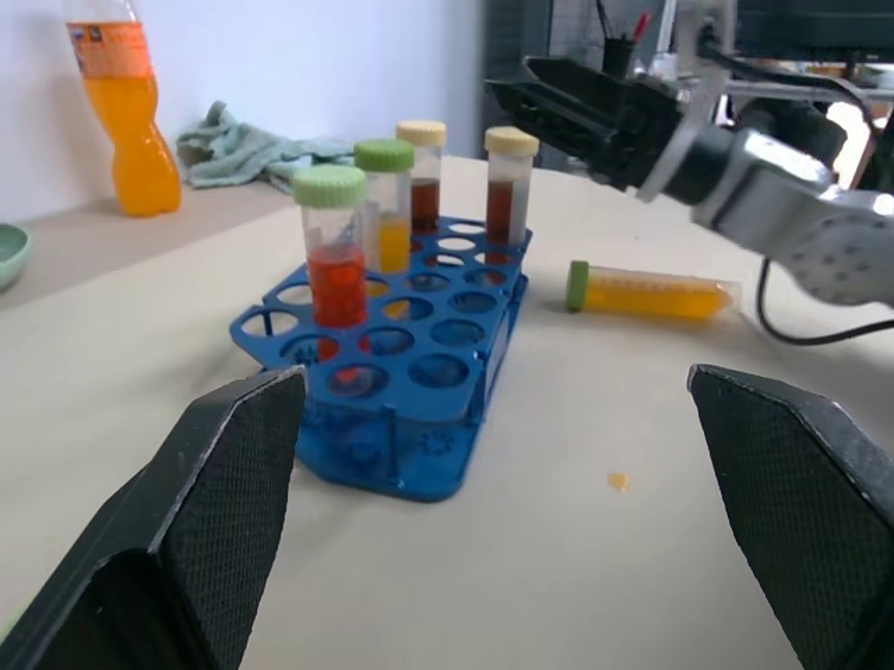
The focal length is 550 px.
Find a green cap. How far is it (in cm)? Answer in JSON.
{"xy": [324, 187], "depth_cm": 23.8}
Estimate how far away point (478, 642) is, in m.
0.18
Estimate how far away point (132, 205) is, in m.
0.56
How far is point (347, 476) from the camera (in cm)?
24.2
